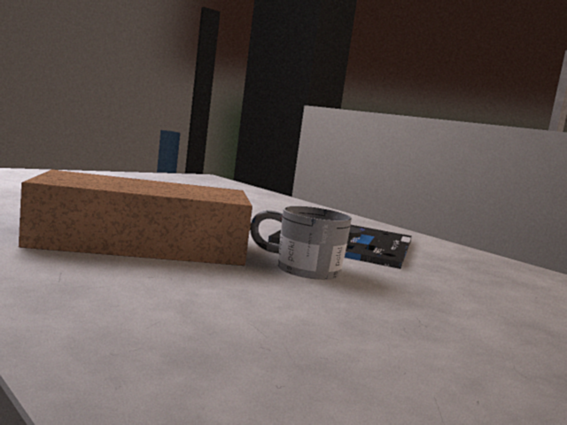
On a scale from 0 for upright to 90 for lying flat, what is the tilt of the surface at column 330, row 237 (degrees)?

2

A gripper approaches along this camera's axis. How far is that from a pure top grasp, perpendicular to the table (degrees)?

80

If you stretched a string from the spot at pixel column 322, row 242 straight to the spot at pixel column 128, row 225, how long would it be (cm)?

19.8

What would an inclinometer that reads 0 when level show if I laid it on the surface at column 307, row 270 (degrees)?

87

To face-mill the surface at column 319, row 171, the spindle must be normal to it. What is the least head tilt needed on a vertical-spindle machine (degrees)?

90

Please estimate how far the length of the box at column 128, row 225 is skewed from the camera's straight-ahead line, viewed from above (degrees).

79

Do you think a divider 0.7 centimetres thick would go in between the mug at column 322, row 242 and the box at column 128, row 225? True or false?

False.

